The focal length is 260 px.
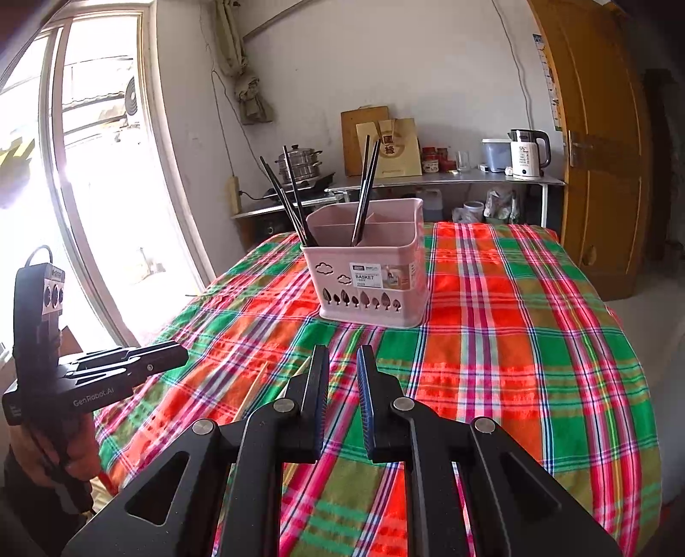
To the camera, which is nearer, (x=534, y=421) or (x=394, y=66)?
(x=534, y=421)

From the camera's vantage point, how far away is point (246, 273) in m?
0.578

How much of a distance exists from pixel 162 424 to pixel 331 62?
1.912 m

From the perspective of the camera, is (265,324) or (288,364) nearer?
(288,364)

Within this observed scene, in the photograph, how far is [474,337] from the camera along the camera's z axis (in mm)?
273

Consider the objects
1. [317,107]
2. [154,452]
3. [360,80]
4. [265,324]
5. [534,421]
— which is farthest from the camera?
[317,107]

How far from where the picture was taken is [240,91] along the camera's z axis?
1321 mm

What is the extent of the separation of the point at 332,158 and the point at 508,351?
1.664 m

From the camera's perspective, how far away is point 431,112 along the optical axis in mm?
1250

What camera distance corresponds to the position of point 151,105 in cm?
89.4

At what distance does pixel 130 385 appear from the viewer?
124mm

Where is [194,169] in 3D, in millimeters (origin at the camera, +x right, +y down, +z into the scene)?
(-815, -658, 1203)

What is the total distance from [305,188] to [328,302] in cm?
108.4

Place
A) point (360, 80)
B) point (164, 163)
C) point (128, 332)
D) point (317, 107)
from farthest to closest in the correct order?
point (317, 107) → point (360, 80) → point (164, 163) → point (128, 332)

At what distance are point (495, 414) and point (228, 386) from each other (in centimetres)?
29.6

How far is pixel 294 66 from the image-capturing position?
130.1cm

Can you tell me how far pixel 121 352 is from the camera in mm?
172

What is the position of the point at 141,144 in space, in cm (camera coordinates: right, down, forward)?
(-115.9, -83.8, 103.5)

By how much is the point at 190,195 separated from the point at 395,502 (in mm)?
1534

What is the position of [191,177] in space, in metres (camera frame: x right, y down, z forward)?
(-0.824, -0.612, 1.199)

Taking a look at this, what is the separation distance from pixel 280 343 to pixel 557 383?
33.9 cm

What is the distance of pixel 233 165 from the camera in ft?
4.742

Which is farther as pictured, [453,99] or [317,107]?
[317,107]
